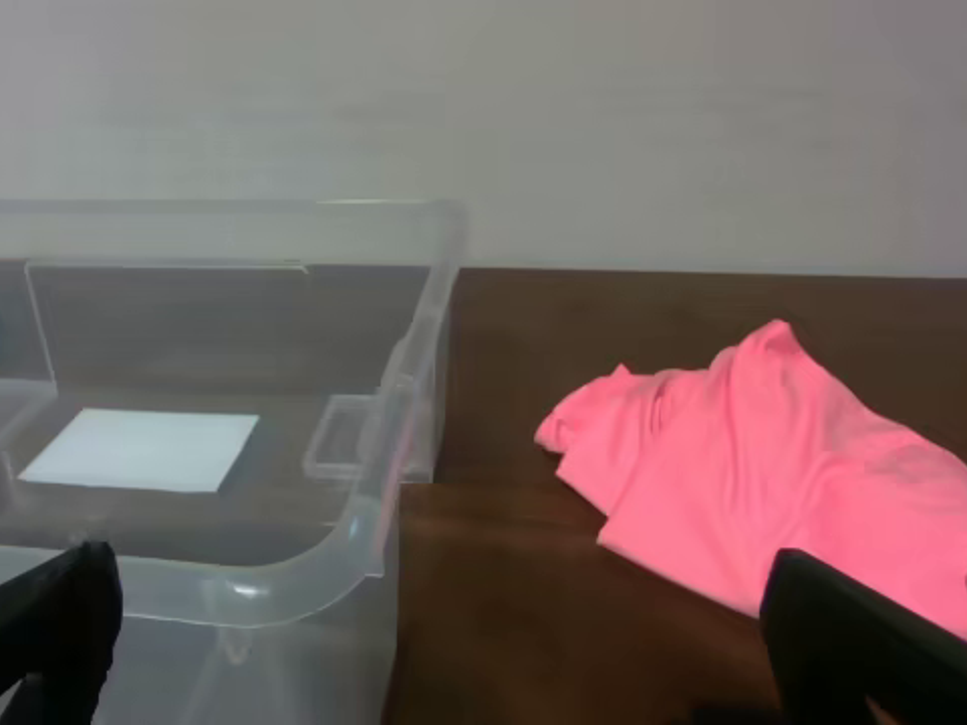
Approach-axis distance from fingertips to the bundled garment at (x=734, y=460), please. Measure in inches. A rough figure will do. 7 in
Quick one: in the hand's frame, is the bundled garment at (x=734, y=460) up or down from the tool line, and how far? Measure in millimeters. down by 97 mm
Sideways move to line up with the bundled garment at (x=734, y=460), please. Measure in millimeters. right by 136 mm
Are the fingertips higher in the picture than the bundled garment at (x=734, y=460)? no
